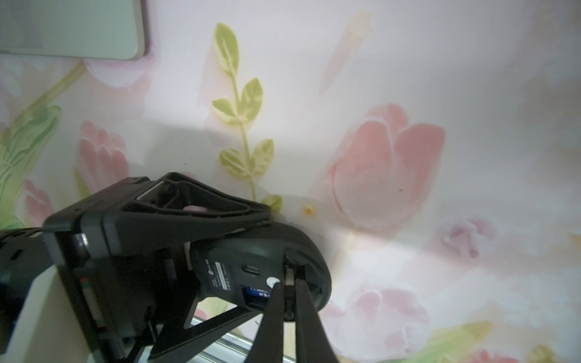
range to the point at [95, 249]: 0.094 meters
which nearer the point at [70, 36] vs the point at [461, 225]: the point at [461, 225]
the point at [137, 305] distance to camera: 0.111 meters
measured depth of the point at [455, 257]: 0.118 meters
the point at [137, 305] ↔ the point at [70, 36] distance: 0.173 meters
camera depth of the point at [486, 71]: 0.091 meters
